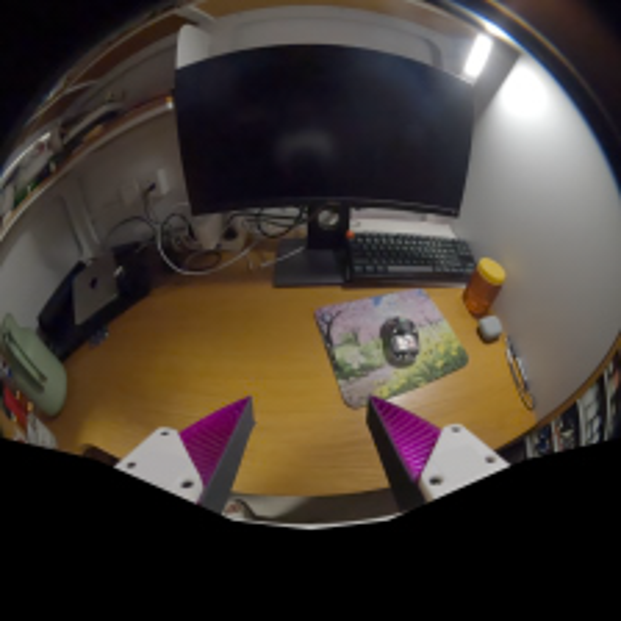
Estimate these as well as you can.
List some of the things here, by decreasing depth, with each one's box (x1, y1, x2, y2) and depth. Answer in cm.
1. black keyboard: [347, 233, 477, 283]; 51.7 cm
2. orange pill bottle: [463, 258, 505, 319]; 41.3 cm
3. floral mouse pad: [316, 288, 469, 408]; 40.1 cm
4. computer mouse: [380, 316, 419, 369]; 39.9 cm

